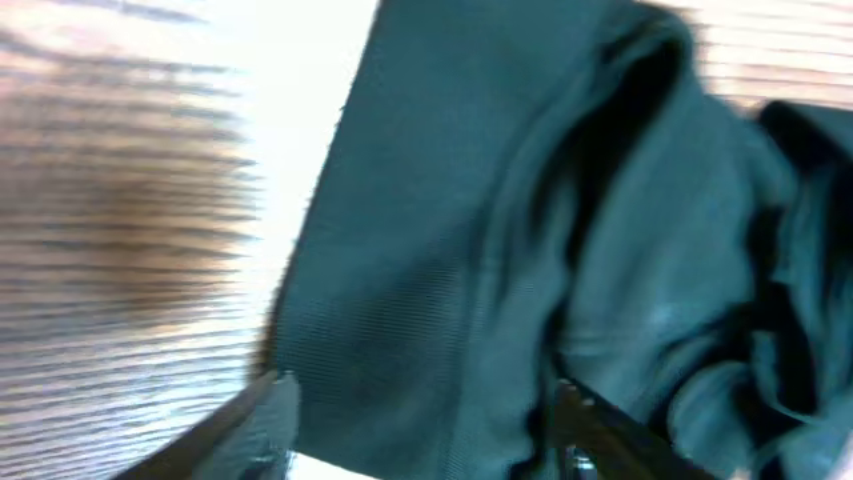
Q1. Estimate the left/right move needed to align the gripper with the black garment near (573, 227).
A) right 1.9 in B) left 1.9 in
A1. A

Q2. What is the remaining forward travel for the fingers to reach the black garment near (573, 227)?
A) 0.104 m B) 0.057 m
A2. B

